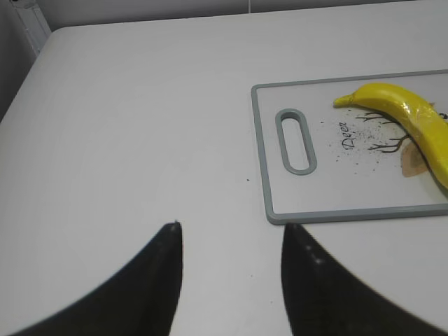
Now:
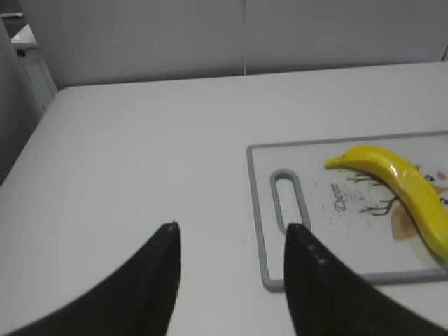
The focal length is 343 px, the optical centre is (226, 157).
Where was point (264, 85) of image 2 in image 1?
[271, 23]
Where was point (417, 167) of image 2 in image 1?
[431, 104]
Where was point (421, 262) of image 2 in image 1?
[429, 196]
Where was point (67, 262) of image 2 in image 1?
[70, 200]
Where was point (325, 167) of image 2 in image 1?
[334, 106]
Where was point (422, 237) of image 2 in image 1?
[432, 173]
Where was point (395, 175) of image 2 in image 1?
[408, 113]
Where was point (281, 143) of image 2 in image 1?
[288, 82]
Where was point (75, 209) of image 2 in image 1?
[75, 150]
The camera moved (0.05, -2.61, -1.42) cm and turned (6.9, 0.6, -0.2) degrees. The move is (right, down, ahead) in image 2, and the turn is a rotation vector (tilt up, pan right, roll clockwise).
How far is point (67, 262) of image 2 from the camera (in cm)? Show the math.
In image 1: (70, 200)
Lens distortion: small
Corrected for the turn = (70, 200) rotated by (-6.9, -0.6, 0.2) degrees = (62, 243)
Shift in y = 243 − 262 = -19 px
Pixels from centre = 243 − 157 = 86 px
Depth = (focal length × move down − pixels from centre × move ahead) / shift = (343 × (-2.61) − 86 × (-1.42)) / (-19) = (-895.23 − (-122.12)) / (-19) = -773.11 / (-19) = 40.7 cm
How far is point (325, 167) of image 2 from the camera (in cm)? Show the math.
In image 1: (334, 106)
Lens distortion: small
Corrected for the turn = (334, 106) rotated by (-6.9, -0.6, 0.2) degrees = (329, 148)
Shift in y = 148 − 167 = -19 px
Pixels from centre = 148 − 157 = -9 px
Depth = (focal length × move down − pixels from centre × move ahead) / shift = (343 × (-2.61) − (-9) × (-1.42)) / (-19) = (-895.23 − 12.78) / (-19) = -908.01 / (-19) = 47.8 cm
